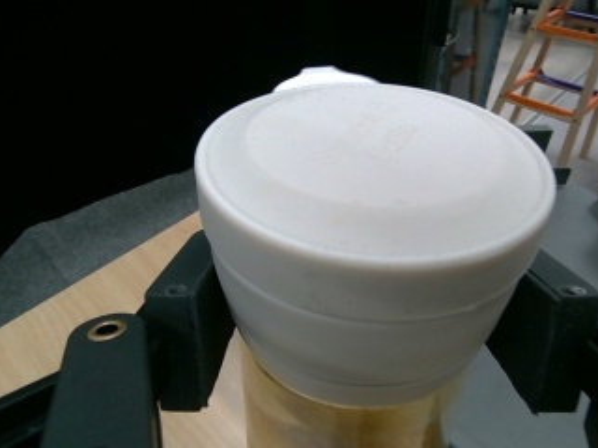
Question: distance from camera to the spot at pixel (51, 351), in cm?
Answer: about 43.7 centimetres

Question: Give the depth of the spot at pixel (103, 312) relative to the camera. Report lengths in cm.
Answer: about 47.4 centimetres

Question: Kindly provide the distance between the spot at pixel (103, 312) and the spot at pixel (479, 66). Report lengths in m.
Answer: about 2.336 metres

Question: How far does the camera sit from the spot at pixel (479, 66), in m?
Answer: about 2.204 metres

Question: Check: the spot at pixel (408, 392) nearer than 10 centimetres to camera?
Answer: yes

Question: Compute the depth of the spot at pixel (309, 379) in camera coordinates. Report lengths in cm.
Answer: about 7.7 centimetres

